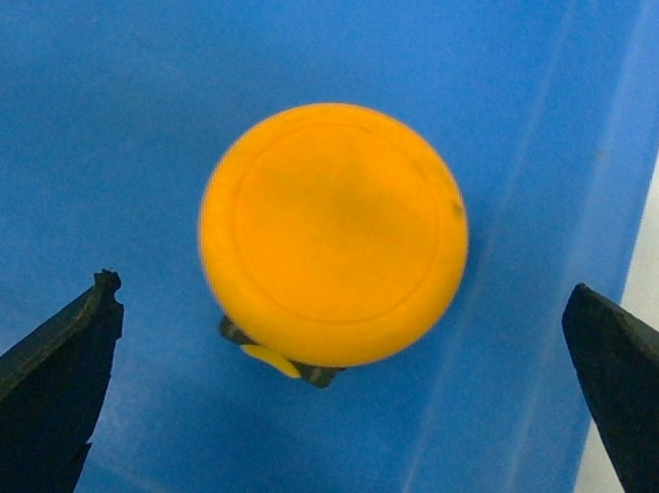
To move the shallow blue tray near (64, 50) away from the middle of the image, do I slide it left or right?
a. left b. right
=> a.
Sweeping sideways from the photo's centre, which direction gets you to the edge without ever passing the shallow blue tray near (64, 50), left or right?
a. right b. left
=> a.
